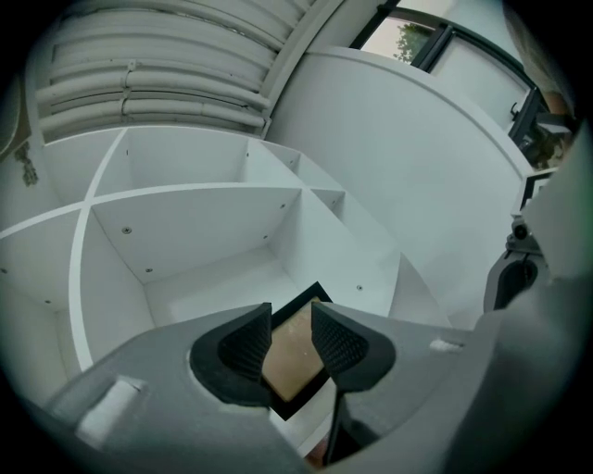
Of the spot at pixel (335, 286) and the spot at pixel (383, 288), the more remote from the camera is the spot at pixel (335, 286).
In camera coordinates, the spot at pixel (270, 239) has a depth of 0.46 m.
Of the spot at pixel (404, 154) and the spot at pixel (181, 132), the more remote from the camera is the spot at pixel (404, 154).
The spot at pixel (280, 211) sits 0.36 m from the camera.
